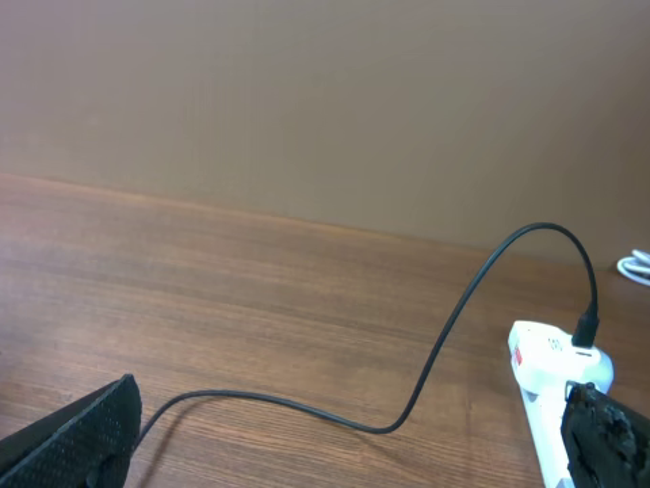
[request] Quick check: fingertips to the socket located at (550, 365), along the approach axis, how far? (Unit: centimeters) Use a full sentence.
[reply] The approach depth from the fingertips to the socket located at (550, 365) is about 18.6 centimeters.
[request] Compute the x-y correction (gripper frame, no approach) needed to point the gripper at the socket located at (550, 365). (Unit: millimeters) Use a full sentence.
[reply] In the end effector's frame, pointing the fingers straight at the socket located at (550, 365) calls for a shift of 145 millimeters to the right and 146 millimeters down.
